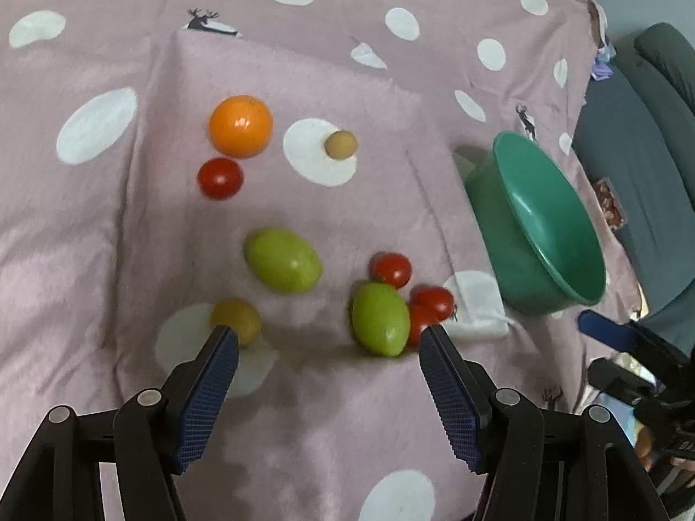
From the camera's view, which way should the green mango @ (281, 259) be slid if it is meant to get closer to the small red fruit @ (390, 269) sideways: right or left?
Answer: Right.
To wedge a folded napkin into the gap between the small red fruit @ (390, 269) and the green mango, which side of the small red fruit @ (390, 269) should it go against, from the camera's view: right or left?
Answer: Left.
